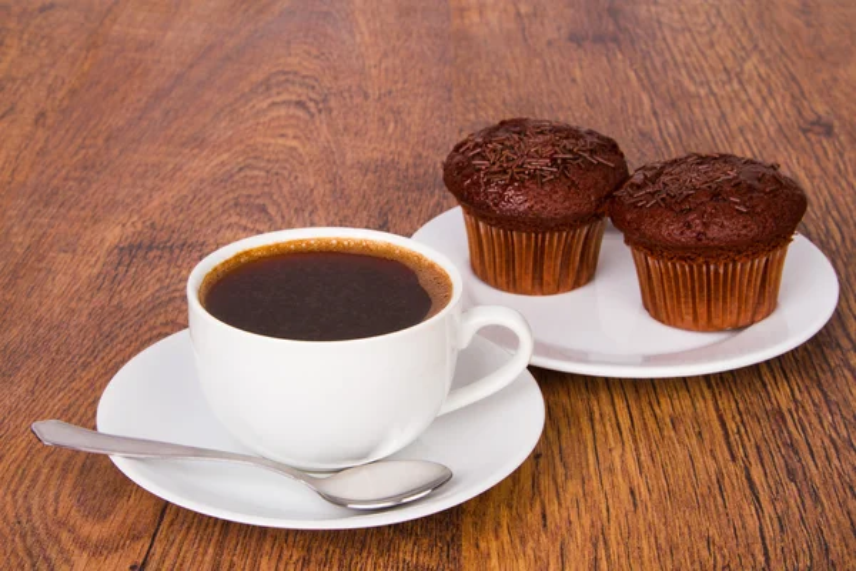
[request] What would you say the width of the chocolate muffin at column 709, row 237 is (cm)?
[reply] Roughly 6.9 centimetres
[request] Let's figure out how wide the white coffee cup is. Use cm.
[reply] Roughly 10.2 centimetres
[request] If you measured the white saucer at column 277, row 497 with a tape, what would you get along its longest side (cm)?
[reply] Roughly 14.2 centimetres
